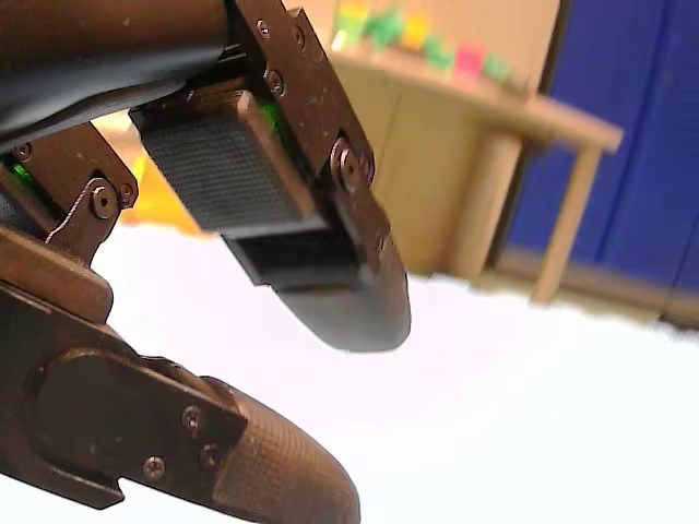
depth order pixel (342,439) vs pixel (475,390) - farther: pixel (475,390)
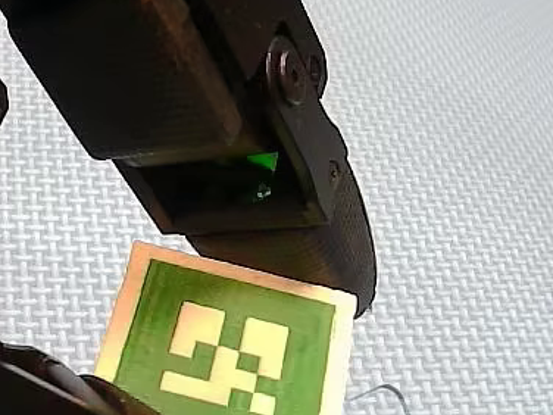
depth order pixel (178,343) vs pixel (41,115) - farther: pixel (41,115)
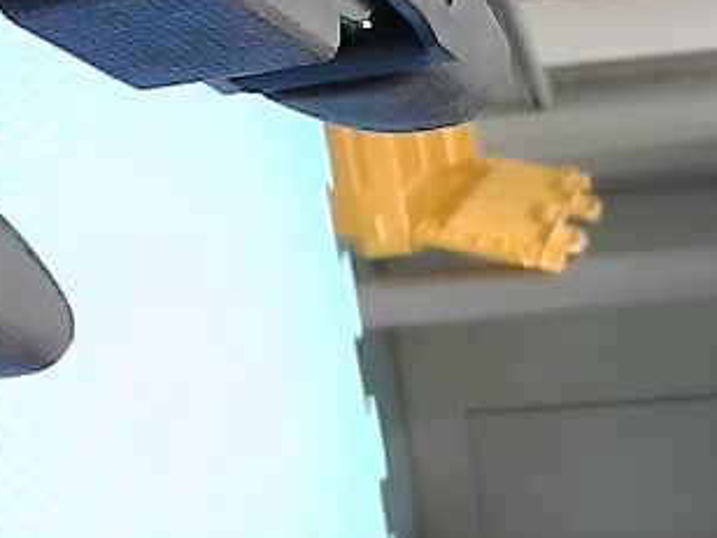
depth order pixel (54,75) vs pixel (194,404) - farther: pixel (194,404)
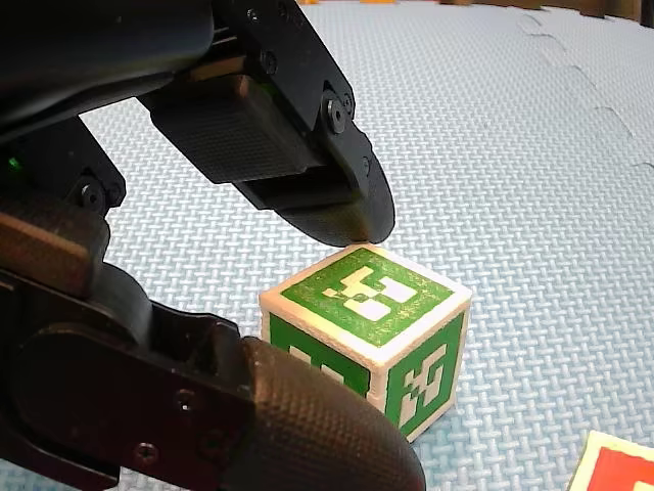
depth order pixel (472,57) vs pixel (531,457) - farther: pixel (472,57)
